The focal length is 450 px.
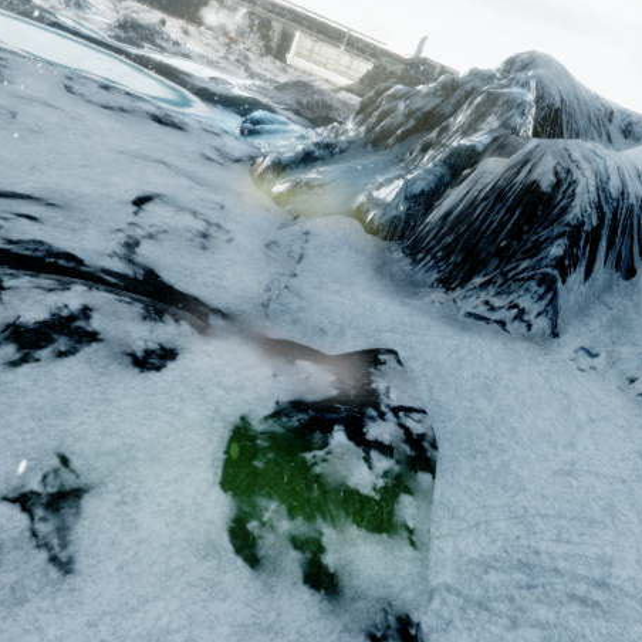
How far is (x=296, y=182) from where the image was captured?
962 centimetres

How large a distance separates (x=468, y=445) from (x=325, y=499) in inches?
61.6

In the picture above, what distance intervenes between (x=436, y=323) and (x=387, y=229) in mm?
2873

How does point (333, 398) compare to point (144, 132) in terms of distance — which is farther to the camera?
point (144, 132)

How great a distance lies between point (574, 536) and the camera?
12.5ft

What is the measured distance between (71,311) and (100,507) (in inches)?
68.2

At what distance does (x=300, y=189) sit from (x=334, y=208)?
1030 mm

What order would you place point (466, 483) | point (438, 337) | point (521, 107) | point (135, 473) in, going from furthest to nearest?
point (521, 107) → point (438, 337) → point (466, 483) → point (135, 473)

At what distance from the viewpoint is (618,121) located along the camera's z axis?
11.8 metres

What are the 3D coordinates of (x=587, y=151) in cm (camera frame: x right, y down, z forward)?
(369, -240, 633)

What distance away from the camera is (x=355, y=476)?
3760 mm

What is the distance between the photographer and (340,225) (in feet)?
28.1

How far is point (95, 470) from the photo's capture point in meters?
3.08

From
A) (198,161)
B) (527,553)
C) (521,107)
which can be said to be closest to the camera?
(527,553)

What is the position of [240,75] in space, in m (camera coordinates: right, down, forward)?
(-5.17, -15.75, 27.19)

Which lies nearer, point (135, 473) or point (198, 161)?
point (135, 473)

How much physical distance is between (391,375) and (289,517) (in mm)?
1990

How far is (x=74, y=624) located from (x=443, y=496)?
8.90 ft

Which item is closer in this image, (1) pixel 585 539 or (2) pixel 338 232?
(1) pixel 585 539

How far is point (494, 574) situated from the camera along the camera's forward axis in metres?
3.53

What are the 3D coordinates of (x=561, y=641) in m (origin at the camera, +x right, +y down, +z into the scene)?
(1.48, 1.96, 3.19)

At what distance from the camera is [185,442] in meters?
3.55

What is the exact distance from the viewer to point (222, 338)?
4.75 meters
